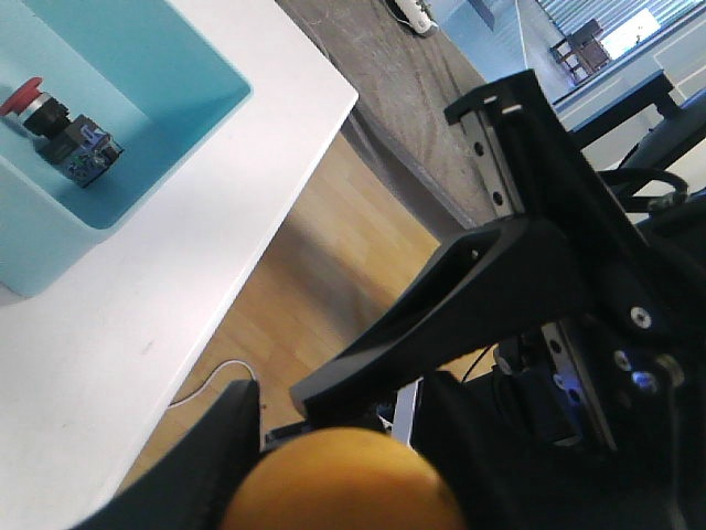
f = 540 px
How much distance separates the camera from the spot at (x=230, y=150)?
[A] 114.6 centimeters
[B] 25.5 centimeters
[C] 243.1 centimeters
[D] 54.0 centimeters
D

The spot at (x=153, y=151) closer than the spot at (x=74, y=170)?
[A] Yes
[B] No
B

Which of the two, the spot at (x=252, y=77) or the spot at (x=480, y=447), is further from the camera?
[A] the spot at (x=252, y=77)
[B] the spot at (x=480, y=447)
A

What's the spatial distance between the spot at (x=150, y=378) and the spot at (x=153, y=151)?
[A] 19.5 centimeters
[B] 10.7 centimeters
A

